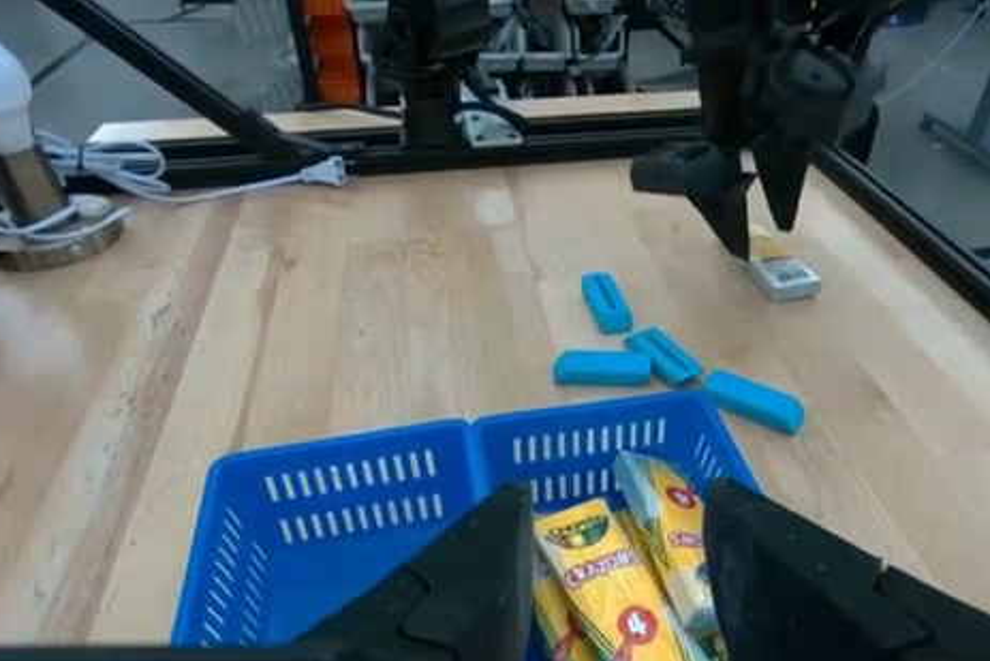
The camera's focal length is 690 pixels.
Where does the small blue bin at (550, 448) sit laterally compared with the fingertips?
left 1.0 centimetres
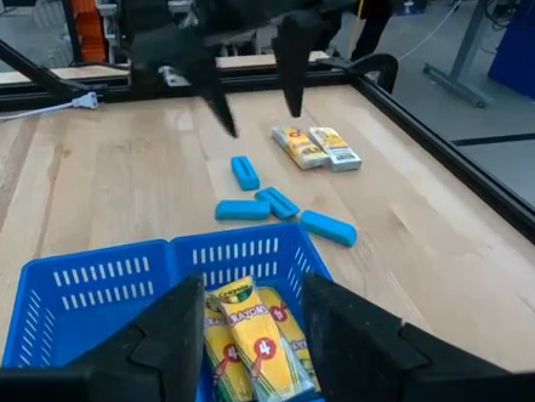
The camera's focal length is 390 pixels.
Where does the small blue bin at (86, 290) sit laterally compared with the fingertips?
left 11.7 centimetres
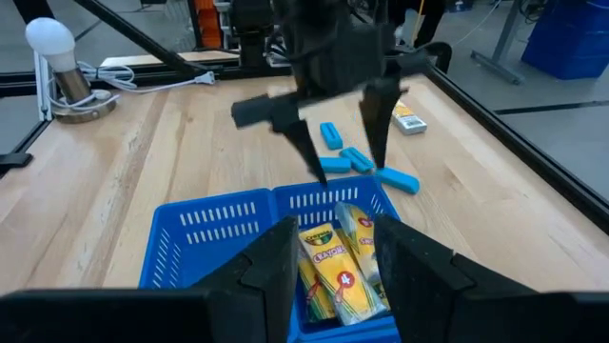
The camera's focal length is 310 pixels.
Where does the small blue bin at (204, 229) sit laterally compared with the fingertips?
left 11.8 centimetres
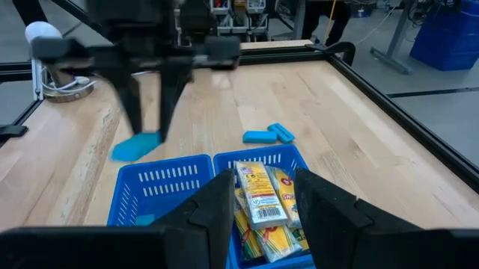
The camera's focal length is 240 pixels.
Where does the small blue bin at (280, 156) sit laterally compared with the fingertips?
right 4.5 centimetres
